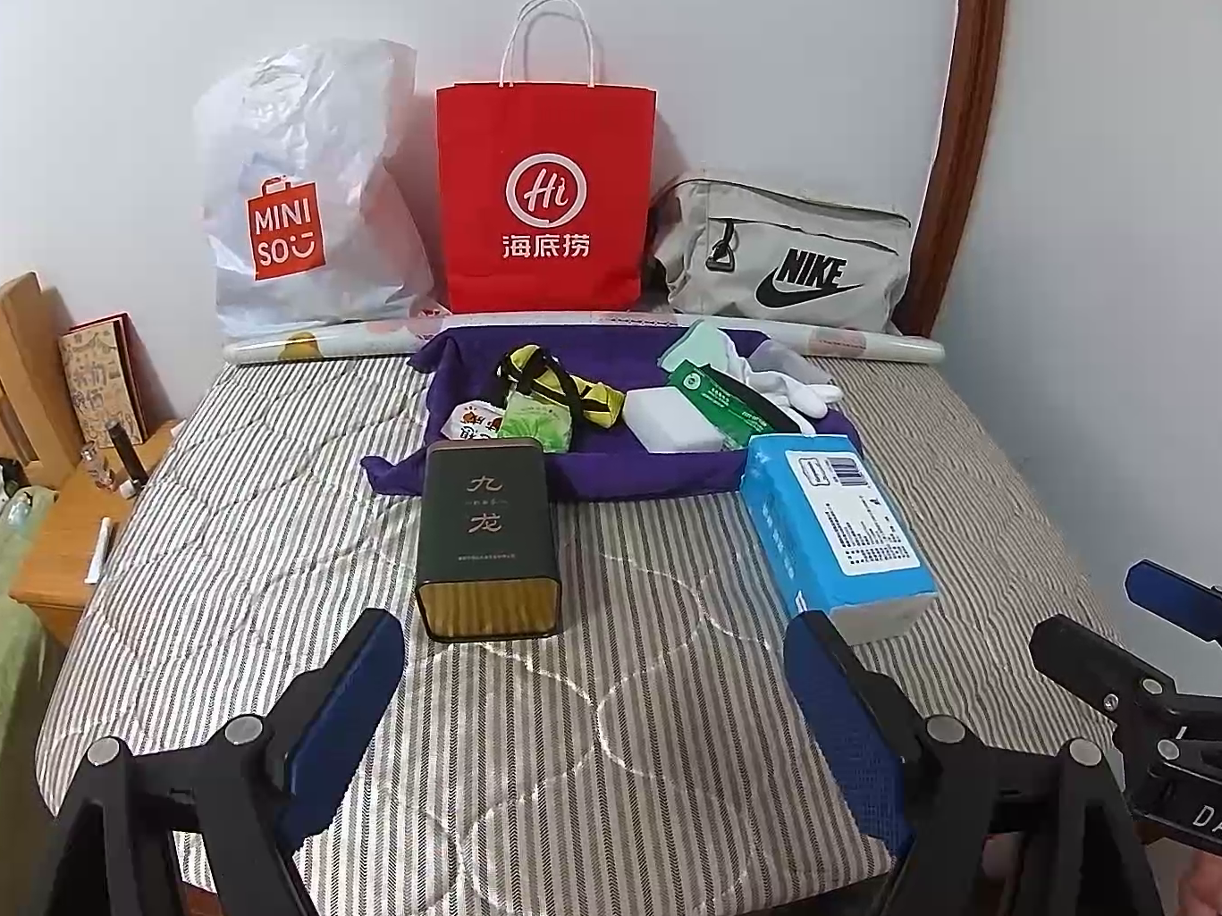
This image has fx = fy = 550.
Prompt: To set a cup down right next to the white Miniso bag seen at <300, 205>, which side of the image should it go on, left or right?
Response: left

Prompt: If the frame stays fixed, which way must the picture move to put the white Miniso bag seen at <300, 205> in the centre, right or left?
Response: right

